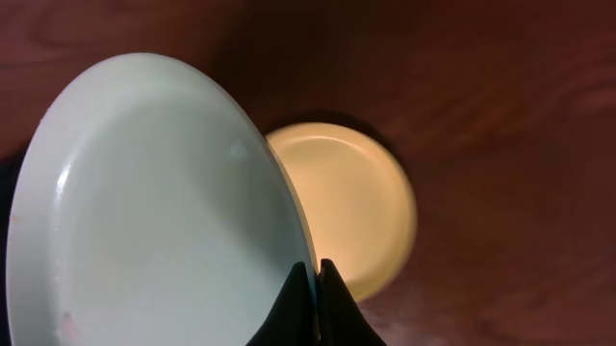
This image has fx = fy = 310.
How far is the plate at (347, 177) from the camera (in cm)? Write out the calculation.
True span ≈ 17.3 cm
Edges: (322, 123), (389, 282)
Span in the image = sqrt((389 - 322)^2 + (282 - 123)^2) = 173 px
Distance = focal length * true span / span in the image = 310 * 17.3 / 173 = 31.0 cm
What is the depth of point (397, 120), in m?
0.311
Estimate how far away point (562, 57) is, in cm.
29.1
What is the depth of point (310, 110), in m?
0.320
